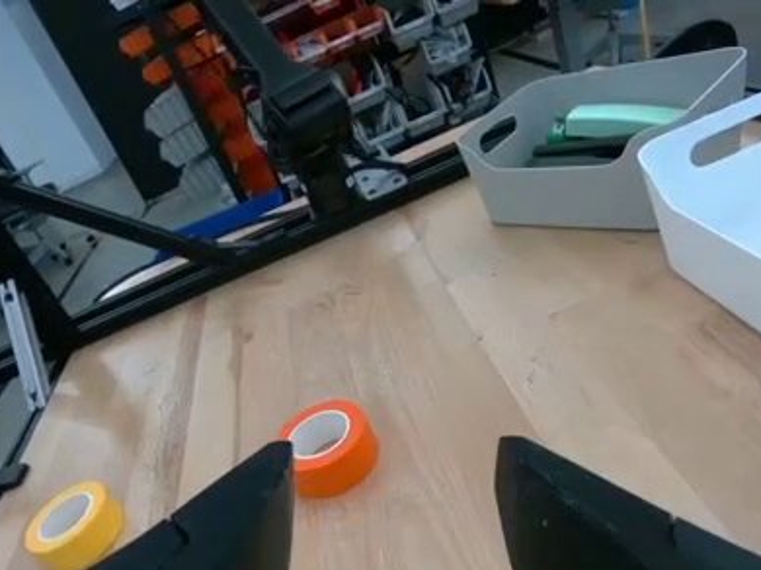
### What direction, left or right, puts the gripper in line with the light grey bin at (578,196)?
Right

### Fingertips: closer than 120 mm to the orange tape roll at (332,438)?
No

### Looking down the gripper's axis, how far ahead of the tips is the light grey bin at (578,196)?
15.6 in

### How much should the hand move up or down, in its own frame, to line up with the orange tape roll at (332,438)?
Down 5.4 in

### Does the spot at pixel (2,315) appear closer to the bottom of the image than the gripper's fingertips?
No

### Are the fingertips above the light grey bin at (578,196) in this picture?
No

